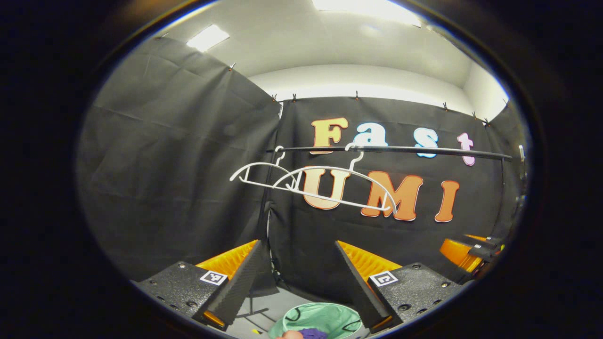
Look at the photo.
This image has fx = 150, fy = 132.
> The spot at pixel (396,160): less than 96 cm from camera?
yes
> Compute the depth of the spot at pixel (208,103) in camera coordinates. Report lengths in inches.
17.0
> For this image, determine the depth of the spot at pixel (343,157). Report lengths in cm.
72.4
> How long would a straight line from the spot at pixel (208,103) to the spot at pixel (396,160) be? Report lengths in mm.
866
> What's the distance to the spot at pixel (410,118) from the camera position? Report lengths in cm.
60.9
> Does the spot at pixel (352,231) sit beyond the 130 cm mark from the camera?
no
